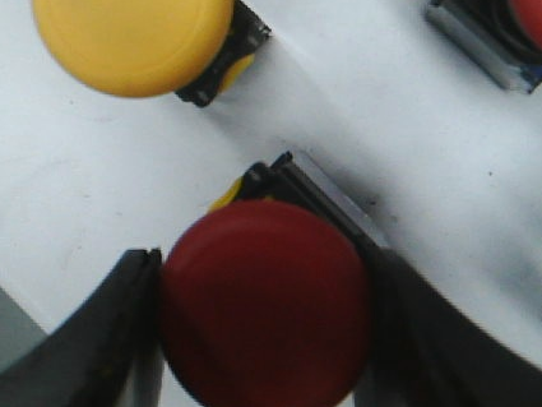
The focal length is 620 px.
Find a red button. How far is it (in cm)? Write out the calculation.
Pixel: (264, 322)
Opposite edges: (161, 314), (369, 314)
Span in pixels = 369 - 161 = 208 px
Physical span ≈ 3.6 cm
Distance from the camera = focal length · physical span / span in pixels = 620 · 3.6 / 208 = 10.7 cm
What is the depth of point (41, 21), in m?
0.118
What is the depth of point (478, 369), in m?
0.077
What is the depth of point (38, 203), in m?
0.200
